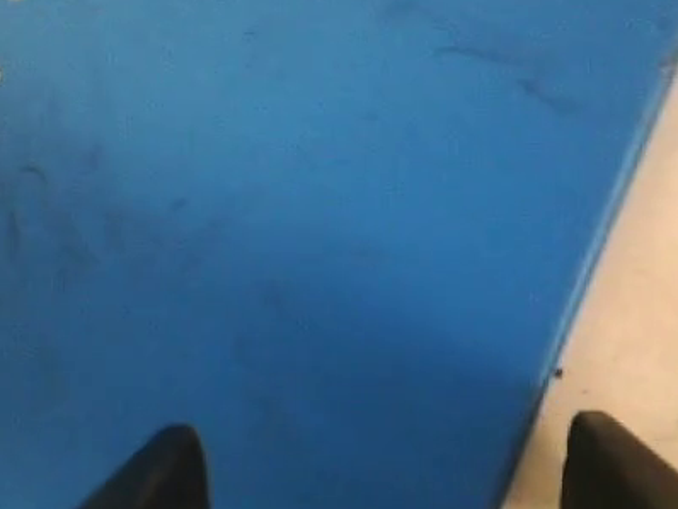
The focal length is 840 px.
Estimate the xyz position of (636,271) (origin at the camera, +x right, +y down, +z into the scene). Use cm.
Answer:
(4.5, 0.3, 12.6)

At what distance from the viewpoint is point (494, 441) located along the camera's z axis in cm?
12.3

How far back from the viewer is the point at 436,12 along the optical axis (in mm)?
132

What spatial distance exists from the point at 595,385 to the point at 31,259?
108mm

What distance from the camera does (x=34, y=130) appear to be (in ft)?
0.55

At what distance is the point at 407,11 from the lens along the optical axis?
0.13 meters

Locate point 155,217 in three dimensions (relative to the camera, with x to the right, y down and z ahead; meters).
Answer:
(-0.033, -0.007, 0.154)

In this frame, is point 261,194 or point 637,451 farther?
point 261,194

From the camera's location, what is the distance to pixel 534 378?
12.1 centimetres

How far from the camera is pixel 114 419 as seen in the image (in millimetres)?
155

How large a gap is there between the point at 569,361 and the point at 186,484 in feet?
0.20

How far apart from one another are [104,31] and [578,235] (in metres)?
0.10

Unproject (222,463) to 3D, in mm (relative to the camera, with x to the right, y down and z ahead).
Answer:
(-20, 36, 144)

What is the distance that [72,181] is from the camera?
0.16 meters

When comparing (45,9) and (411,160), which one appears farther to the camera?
(45,9)

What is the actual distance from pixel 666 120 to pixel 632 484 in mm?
58

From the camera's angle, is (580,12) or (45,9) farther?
(45,9)

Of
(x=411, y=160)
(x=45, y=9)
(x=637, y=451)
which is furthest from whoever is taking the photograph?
(x=45, y=9)

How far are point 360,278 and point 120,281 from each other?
0.160 feet

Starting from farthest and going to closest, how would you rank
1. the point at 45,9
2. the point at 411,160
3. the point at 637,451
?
1. the point at 45,9
2. the point at 411,160
3. the point at 637,451

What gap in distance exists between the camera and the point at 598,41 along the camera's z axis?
0.12m

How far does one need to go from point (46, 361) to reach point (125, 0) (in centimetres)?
7.0

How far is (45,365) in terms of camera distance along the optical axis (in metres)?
0.16
